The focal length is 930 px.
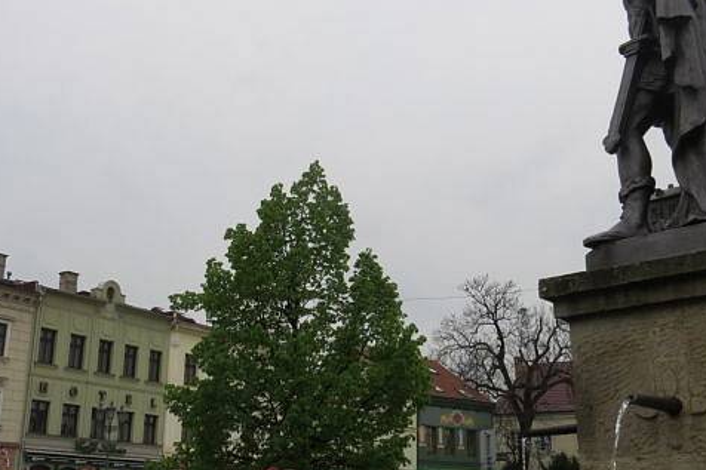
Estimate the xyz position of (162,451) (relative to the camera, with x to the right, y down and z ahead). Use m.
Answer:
(-9.55, 10.86, 46.33)

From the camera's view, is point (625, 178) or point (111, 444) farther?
point (111, 444)

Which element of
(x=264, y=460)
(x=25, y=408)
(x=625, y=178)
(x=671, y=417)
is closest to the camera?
(x=671, y=417)

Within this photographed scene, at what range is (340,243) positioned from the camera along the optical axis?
89.9 ft

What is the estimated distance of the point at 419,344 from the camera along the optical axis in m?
26.2

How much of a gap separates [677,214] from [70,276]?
43771mm

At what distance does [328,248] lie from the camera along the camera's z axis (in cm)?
2719

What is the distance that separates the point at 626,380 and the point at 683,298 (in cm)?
52

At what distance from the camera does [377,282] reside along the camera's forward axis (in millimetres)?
26899

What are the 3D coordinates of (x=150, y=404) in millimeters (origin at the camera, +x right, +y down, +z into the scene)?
(-10299, 8617, 47136)

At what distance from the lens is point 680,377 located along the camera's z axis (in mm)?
4597

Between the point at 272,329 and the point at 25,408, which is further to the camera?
the point at 25,408

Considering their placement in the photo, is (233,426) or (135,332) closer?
(233,426)

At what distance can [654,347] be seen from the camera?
4.75 meters

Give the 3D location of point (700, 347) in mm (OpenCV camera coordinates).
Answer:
(1735, 563, 4580)

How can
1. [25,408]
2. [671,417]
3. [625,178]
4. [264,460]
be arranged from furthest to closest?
[25,408] > [264,460] > [625,178] > [671,417]

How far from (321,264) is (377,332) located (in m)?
2.65

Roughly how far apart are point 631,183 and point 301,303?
21.3m

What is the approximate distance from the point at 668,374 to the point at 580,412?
1.67 feet

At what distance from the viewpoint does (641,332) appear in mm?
4831

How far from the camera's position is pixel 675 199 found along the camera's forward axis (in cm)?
538

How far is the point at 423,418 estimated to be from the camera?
54.2 m

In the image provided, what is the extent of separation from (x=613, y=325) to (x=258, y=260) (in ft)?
71.5
